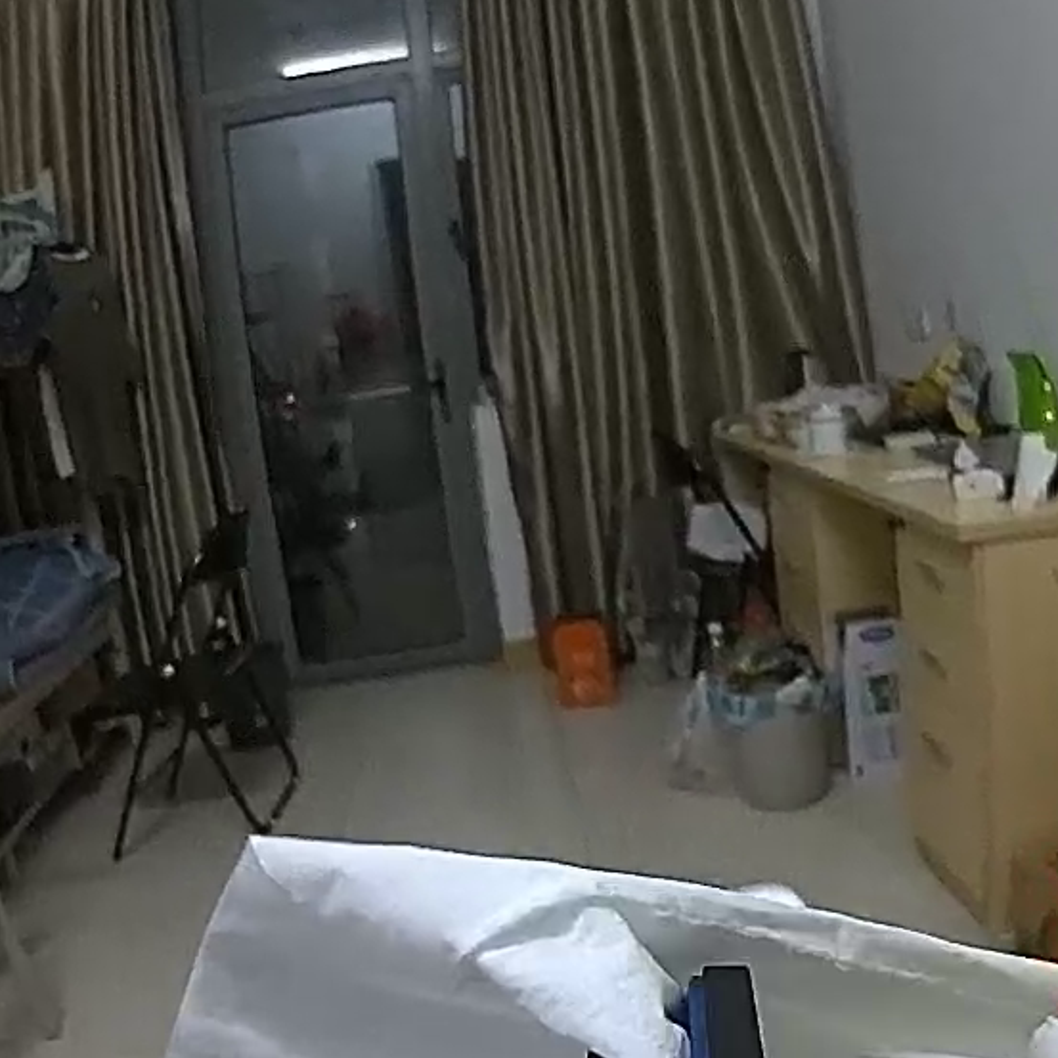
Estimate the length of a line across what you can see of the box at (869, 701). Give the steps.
Real span ≈ 37.3 cm
Edge pixels: (868, 617), (871, 777)
Span in the image = √((871 − 868)² + (777 − 617)²) = 160 px
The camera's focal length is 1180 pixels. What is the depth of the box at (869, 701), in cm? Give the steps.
Depth = focal length × real span / span in the image = 1180 × 37.3 / 160 = 275.1 cm
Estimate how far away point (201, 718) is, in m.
2.969
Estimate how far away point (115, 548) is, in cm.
343.6
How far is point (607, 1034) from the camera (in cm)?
10.4
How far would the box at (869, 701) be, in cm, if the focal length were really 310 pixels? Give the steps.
Depth = focal length × real span / span in the image = 310 × 37.3 / 160 = 72.3 cm
